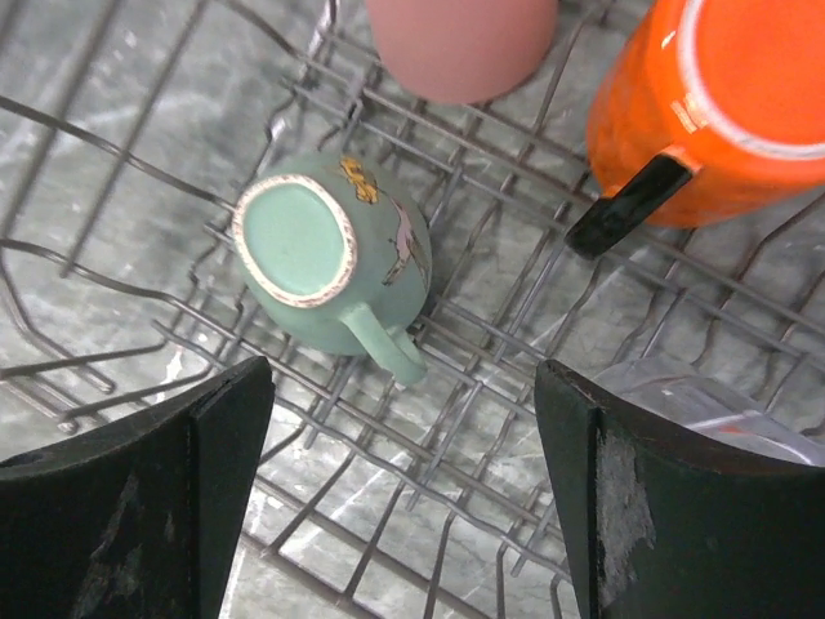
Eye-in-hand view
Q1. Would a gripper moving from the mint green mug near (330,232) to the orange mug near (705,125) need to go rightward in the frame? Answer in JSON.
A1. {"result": "yes"}

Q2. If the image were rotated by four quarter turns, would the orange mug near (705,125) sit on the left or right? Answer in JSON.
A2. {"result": "right"}

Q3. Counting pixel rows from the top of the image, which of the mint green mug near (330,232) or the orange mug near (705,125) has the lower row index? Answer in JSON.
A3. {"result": "the orange mug"}

